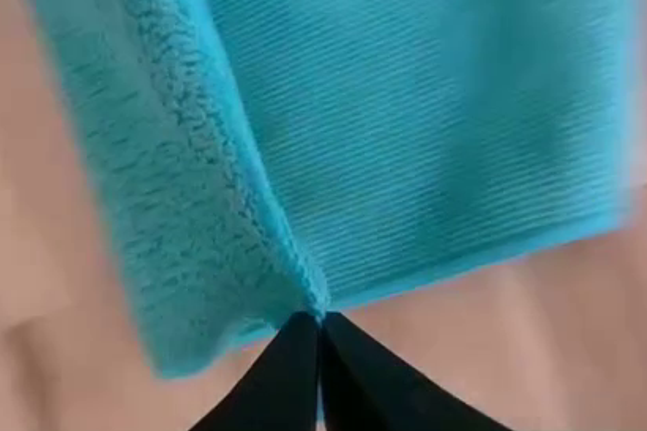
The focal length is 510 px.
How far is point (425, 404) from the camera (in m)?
0.066
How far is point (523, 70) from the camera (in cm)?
13.8
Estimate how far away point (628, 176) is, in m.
0.141
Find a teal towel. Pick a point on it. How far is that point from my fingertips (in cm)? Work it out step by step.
Where the fingertips would meet: at (324, 336), depth ≈ 10.9 cm
Teal towel: at (352, 125), depth ≈ 14.8 cm
Ahead = object depth - fingertip depth = 14.8 - 10.9 = 3.9 cm
Right of the fingertips ≈ 1.2 cm
Down from the fingertips ≈ -5.5 cm
Distance = √(ahead² + right² + down²) = √(3.9² + 1.2² + (-5.5)²) = 6.8 cm
